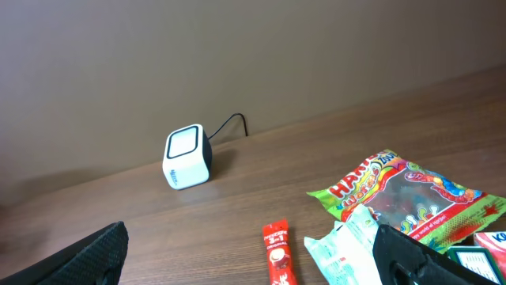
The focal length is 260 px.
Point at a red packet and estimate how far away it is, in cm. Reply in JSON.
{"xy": [281, 274], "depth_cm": 26.5}
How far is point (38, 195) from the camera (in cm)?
82.2
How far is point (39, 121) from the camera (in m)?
0.69
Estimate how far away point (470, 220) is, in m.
0.24
